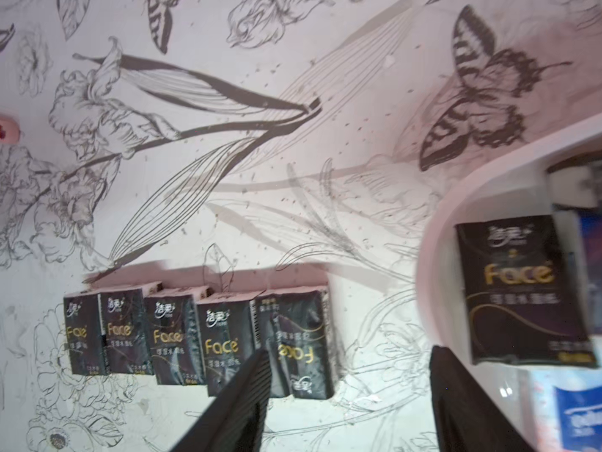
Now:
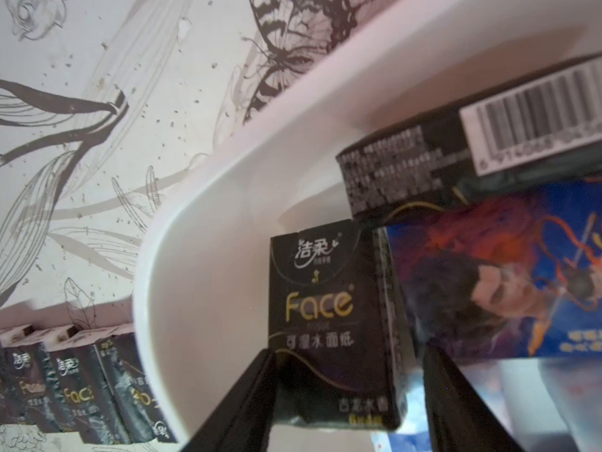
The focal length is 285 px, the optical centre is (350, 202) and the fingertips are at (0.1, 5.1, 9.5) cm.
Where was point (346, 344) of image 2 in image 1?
[551, 302]
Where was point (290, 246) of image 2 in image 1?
[480, 231]
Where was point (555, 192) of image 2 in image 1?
out of view
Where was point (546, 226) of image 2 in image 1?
out of view
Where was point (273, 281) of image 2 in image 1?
[465, 256]
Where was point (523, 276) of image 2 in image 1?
out of view
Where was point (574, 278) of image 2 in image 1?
out of view
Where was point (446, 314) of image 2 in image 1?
out of view
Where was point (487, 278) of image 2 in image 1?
out of view
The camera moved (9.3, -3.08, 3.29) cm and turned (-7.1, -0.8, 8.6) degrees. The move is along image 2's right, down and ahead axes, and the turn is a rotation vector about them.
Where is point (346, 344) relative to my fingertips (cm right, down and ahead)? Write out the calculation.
In image 1: (551, 302)
Lens distortion: small
With the camera's turn undone = (551, 302) rotated by (7.1, 0.8, -8.6) degrees = (561, 234)
Parallax in x = 561 - 346 = 215 px
Pixels from centre = 561 - 350 = 211 px
Depth = (focal length × move right - pixels from centre × move ahead) / parallax = (285 × 9.3 - 211 × 3.29) / 215 = (2650.5 - 694.19) / 215 = 1956.31 / 215 = 9.1 cm
Right of the camera ≈ -0.1 cm
Down from the camera ≈ 4.2 cm
From the fingertips = (right, down, depth) - fingertips = (-0.1, 4.2, 9.1) - (0.1, 5.1, 9.5) = (-0.2, -0.9, -0.4) cm
Is that point where the fingertips would close? yes
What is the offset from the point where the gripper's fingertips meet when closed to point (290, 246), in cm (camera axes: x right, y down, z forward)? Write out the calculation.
In image 1: (480, 231)
Lens distortion: small
With the camera's turn undone = (480, 231) rotated by (7.1, 0.8, -8.6) degrees = (485, 176)
Parallax in x = 485 - 290 = 195 px
Pixels from centre = 485 - 350 = 135 px
Depth = (focal length × move right - pixels from centre × move ahead) / parallax = (285 × 9.3 - 135 × 3.29) / 195 = (2650.5 - 444.15) / 195 = 2206.35 / 195 = 11.3 cm
Right of the camera = (x - centre x) × depth / focal length = (290 - 350) × 11.3 / 285 = -2.4 cm
Down from the camera = (y - centre y) × depth / focal length = (246 - 202) × 11.3 / 285 = 1.7 cm
From the fingertips = (right, down, depth) - fingertips = (-2.4, 1.7, 11.3) - (0.1, 5.1, 9.5) = (-2.5, -3.4, 1.8) cm
Is that point where the fingertips would close? no
